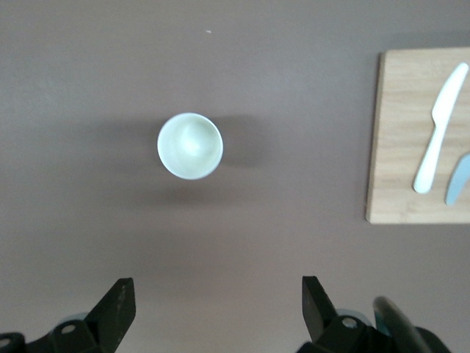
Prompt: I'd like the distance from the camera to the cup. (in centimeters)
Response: 40.7

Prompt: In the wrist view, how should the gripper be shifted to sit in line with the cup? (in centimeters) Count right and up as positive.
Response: [-5.4, 7.9]

